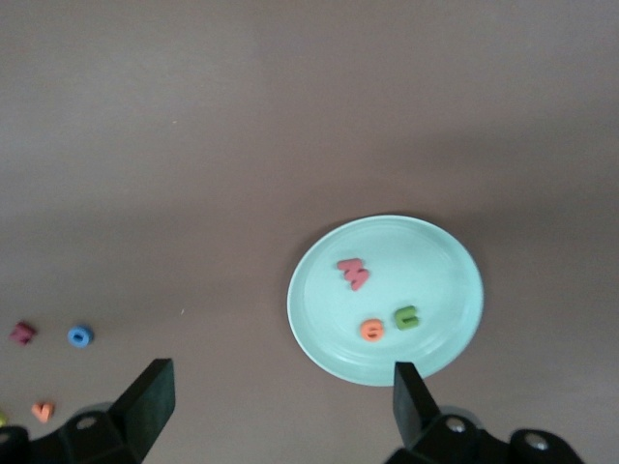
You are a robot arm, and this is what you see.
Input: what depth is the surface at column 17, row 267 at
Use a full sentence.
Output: The camera is separated from the surface at column 17, row 267 by 0.417 m.
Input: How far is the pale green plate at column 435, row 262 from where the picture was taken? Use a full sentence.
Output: From the viewpoint of this photo, the pale green plate at column 435, row 262 is 0.383 m away.
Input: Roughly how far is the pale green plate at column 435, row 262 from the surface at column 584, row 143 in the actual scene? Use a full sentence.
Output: The surface at column 584, row 143 lies at a distance from the pale green plate at column 435, row 262 of about 0.174 m.
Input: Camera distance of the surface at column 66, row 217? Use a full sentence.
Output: The surface at column 66, row 217 is at a depth of 0.394 m.
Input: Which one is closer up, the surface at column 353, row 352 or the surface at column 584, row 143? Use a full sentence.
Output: Between the surface at column 353, row 352 and the surface at column 584, row 143, the one that comes first in depth is the surface at column 584, row 143.
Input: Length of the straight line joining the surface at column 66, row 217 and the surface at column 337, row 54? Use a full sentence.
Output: The direct distance between the surface at column 66, row 217 and the surface at column 337, row 54 works out to 0.322 m.
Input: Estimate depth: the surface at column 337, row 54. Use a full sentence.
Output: Judging by eye, the surface at column 337, row 54 is 0.328 m from the camera.
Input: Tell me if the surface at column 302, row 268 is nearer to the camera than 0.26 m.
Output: No
